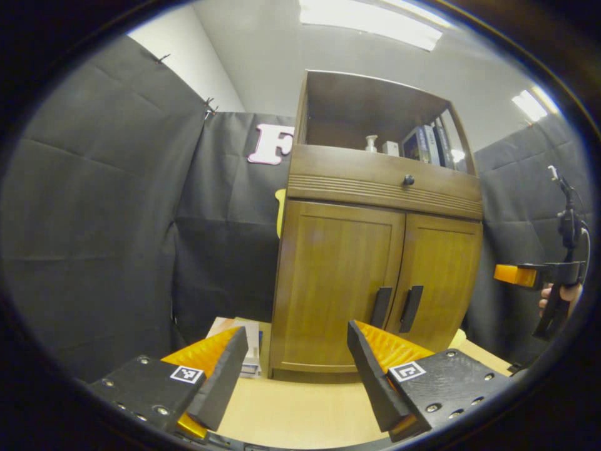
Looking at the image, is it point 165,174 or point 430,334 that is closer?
point 430,334

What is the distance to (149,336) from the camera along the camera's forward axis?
622mm

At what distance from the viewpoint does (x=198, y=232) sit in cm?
99.2

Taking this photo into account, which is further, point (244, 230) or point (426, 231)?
point (244, 230)

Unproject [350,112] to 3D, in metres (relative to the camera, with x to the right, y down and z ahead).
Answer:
(0.251, -0.626, 0.812)

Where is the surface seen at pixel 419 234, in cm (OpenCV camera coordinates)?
(33.7, 2.7, 49.7)

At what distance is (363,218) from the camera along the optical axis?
50.4 centimetres

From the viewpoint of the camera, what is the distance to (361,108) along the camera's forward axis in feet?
2.473

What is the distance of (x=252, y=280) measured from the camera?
102.0 centimetres

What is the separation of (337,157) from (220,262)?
846mm

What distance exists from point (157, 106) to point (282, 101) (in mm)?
1730

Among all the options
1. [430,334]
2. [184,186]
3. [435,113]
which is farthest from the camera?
[184,186]

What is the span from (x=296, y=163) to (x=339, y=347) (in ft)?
1.979

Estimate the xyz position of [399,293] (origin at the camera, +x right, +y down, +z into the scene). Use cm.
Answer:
(27.8, 21.3, 48.2)

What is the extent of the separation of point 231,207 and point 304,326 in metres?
0.804

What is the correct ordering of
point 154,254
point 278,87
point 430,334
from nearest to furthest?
point 430,334 < point 154,254 < point 278,87

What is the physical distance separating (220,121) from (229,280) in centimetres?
118.0

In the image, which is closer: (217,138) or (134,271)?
(134,271)

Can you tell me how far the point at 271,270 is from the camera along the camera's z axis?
1029mm

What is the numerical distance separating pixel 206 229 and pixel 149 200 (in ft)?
1.199

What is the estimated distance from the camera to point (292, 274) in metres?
0.487

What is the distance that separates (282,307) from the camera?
47.8 centimetres

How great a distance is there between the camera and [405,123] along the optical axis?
741mm
